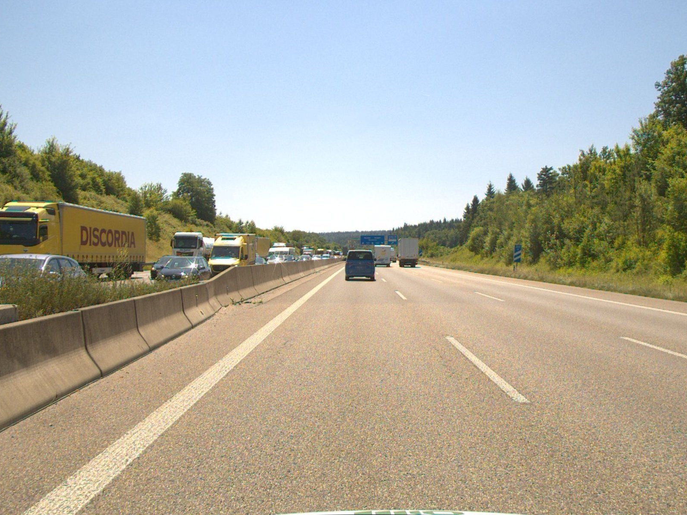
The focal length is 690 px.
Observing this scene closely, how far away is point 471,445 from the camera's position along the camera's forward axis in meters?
5.54

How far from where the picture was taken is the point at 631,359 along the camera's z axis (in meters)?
10.1

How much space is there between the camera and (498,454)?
5319mm

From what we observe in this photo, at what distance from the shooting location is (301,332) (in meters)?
13.8

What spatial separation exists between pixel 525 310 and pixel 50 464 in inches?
609

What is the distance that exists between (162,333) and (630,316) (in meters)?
11.8

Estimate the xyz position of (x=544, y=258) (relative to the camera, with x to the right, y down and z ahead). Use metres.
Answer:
(17.70, 0.08, 60.31)

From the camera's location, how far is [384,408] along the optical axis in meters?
6.93

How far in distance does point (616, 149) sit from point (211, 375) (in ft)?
185

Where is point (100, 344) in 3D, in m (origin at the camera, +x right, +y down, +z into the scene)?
(-3.14, 1.08, 9.14)

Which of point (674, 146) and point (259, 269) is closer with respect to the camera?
point (259, 269)

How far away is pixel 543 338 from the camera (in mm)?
12802

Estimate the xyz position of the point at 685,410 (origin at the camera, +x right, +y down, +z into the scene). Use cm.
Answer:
(342, 147, 681)

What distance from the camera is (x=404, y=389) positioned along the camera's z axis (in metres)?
7.91

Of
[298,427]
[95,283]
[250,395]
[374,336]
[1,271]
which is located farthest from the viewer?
[374,336]

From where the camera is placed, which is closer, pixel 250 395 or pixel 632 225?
pixel 250 395

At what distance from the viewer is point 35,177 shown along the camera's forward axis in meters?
79.4

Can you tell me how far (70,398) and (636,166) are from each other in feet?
174

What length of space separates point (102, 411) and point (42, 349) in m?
1.07

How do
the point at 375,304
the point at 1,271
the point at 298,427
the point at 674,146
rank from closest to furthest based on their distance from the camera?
the point at 298,427 < the point at 1,271 < the point at 375,304 < the point at 674,146

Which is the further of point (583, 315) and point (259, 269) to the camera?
point (259, 269)

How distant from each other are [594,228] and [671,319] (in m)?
35.8

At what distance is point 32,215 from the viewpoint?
109ft
